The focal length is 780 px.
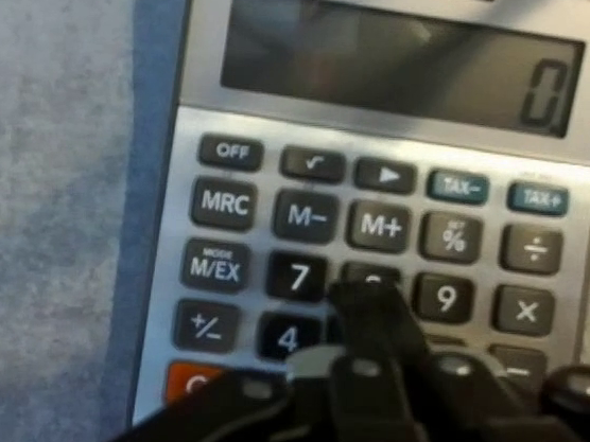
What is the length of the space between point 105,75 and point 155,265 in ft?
0.170

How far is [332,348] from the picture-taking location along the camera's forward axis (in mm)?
149

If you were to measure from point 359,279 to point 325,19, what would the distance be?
0.196 feet

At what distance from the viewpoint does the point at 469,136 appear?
0.187 m

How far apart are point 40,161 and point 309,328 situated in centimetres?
7.7

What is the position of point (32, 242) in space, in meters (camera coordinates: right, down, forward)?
(-0.064, 0.005, 0.186)

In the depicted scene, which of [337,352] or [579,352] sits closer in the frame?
[337,352]

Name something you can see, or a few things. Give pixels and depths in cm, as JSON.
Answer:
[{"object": "grey Casio calculator", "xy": [387, 127], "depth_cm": 18.5}]

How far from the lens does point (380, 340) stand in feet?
0.460

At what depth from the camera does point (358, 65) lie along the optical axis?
18.3 centimetres

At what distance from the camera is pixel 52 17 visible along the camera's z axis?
19.2 cm

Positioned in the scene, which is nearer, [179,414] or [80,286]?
[179,414]

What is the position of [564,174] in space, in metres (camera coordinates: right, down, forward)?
(0.062, -0.011, 0.188)

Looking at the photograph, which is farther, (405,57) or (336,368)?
(405,57)

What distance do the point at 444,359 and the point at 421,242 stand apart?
56 mm

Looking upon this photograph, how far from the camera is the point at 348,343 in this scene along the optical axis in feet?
0.464

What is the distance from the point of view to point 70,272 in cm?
18.6

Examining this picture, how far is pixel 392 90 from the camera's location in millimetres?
184
